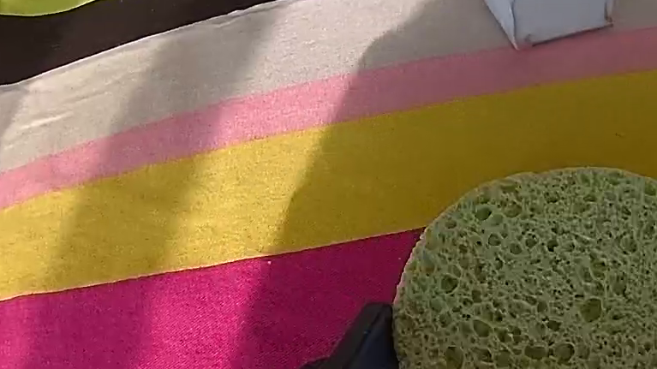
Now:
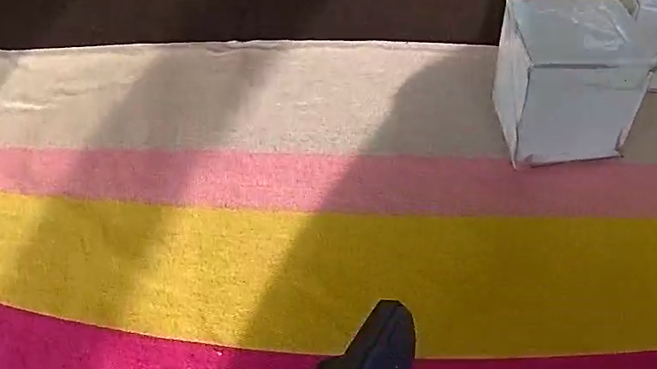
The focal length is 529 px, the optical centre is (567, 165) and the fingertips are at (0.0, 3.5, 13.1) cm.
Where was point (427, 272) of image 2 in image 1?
[453, 145]
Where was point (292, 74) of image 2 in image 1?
[297, 23]
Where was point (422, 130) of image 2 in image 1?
[426, 38]
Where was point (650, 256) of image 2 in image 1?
out of view
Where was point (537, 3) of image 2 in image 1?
out of view
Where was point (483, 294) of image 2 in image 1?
[509, 156]
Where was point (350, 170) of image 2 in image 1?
[367, 82]
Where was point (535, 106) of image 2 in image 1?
out of view
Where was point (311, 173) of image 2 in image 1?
[331, 92]
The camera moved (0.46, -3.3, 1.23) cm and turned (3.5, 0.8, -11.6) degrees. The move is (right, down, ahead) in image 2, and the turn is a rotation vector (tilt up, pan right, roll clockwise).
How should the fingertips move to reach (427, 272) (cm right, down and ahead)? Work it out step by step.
In image 1: (453, 145)
Lens distortion: small
With the camera's turn undone = (453, 145) rotated by (-3.5, -0.8, 11.6) degrees = (449, 154)
Parallax in y = 154 - 272 = -118 px
Pixels from centre = 154 - 165 = -11 px
Depth = (focal length * move down - pixels from centre * move ahead) / parallax = (529 * (-3.3) - (-11) * 1.23) / (-118) = (-1745.7 - (-13.53)) / (-118) = -1732.17 / (-118) = 14.7 cm
Right of the camera: about -4.0 cm
Down from the camera: about 3.1 cm
From the fingertips = (right, down, depth) - fingertips = (-4.0, 3.1, 14.7) - (0.0, 3.5, 13.1) = (-4.0, -0.4, 1.6) cm
If I closed now, would that point be between the fingertips? no
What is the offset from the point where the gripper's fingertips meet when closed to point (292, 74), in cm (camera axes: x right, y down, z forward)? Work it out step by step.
In image 1: (297, 23)
Lens distortion: too large to triangulate
Depth by eye: about 17.9 cm
Right of the camera: about -10.4 cm
Down from the camera: about -3.4 cm
From the fingertips = (right, down, depth) - fingertips = (-10.4, -3.4, 17.9) - (0.0, 3.5, 13.1) = (-10.4, -6.9, 4.8) cm
If I closed now, would that point be between the fingertips? no
